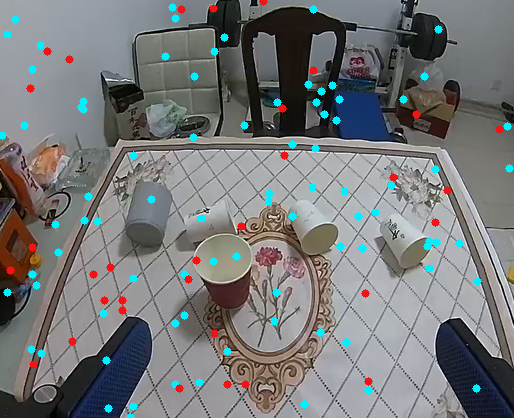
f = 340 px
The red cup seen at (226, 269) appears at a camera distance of 19.7 in.
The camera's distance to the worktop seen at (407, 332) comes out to 19.6 in.
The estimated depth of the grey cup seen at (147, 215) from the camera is 24.0 in.
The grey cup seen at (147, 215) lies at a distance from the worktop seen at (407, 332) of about 19.6 in.
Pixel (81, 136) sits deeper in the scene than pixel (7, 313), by 22.6 in.
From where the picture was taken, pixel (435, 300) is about 21.1 in away.
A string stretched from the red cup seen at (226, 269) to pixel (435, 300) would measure 14.5 in.
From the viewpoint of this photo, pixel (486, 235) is 24.6 in away.
